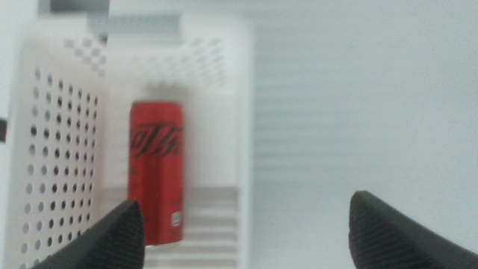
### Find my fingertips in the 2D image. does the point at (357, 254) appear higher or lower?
lower

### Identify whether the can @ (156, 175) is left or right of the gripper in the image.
left

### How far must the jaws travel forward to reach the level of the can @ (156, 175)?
167 mm

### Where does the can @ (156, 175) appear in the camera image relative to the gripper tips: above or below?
above

